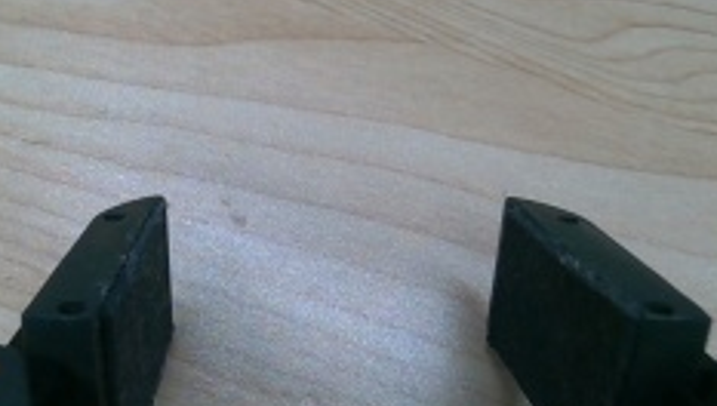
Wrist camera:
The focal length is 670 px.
<question>Along the optical axis, what's the offset from the point at (253, 244) to the point at (672, 10) (centimetres)?</question>
<answer>Around 4.1 centimetres deeper.</answer>
<question>I need to know which is nearer the camera, the point at (293, 333) or the point at (84, 247).</question>
<answer>The point at (84, 247) is nearer the lens.</answer>
<question>In three-dimensional space, how far apart are the point at (293, 333) and the point at (247, 186) (centimetres)?</question>
<answer>Roughly 2.9 centimetres in a straight line.</answer>
<question>Tell me the distance between the camera and the point at (303, 330). Answer in centimetres.</question>
<answer>Roughly 10.7 centimetres.</answer>
<question>Say how far the point at (118, 130) is from the point at (253, 244). Answer in centimetres.</question>
<answer>Looks like 3.6 centimetres.</answer>
